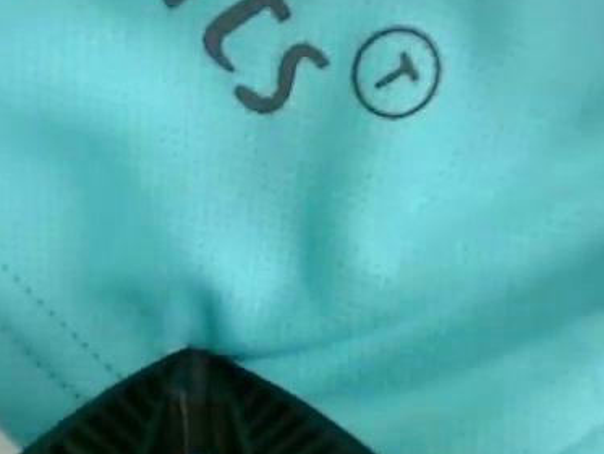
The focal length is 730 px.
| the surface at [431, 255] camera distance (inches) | 4.8 |
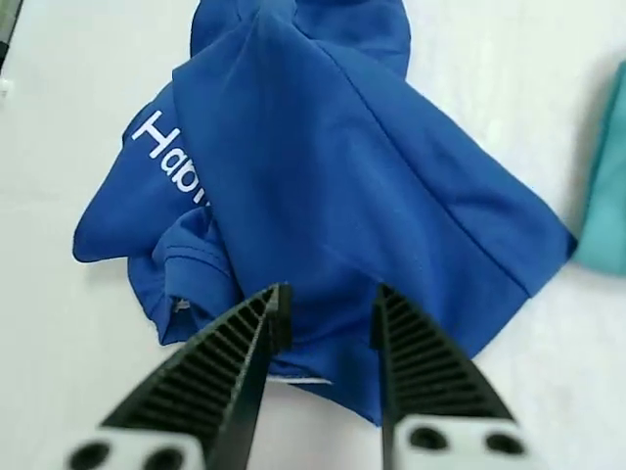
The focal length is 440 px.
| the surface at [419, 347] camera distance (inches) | 3.9 |
